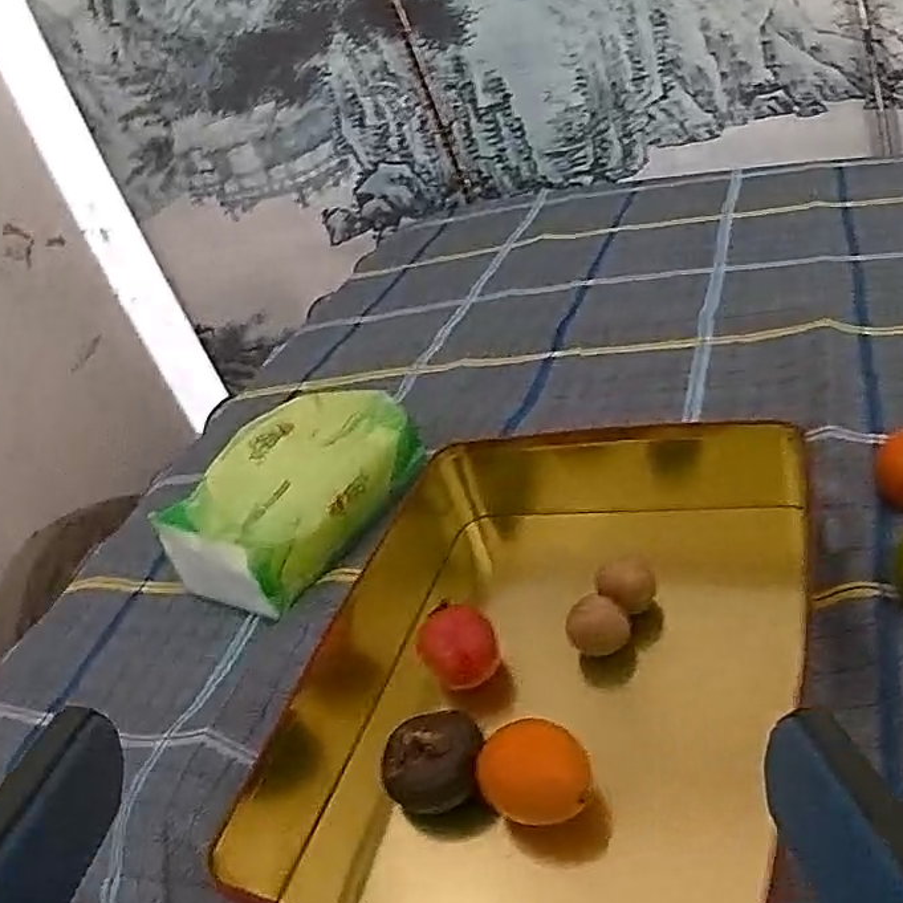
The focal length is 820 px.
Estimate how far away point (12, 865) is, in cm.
7.2
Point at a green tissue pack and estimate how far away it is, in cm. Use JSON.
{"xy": [312, 472], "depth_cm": 42.0}
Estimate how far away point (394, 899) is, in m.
0.26
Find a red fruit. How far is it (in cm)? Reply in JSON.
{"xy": [459, 646], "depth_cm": 31.7}
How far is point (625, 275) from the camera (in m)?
0.60
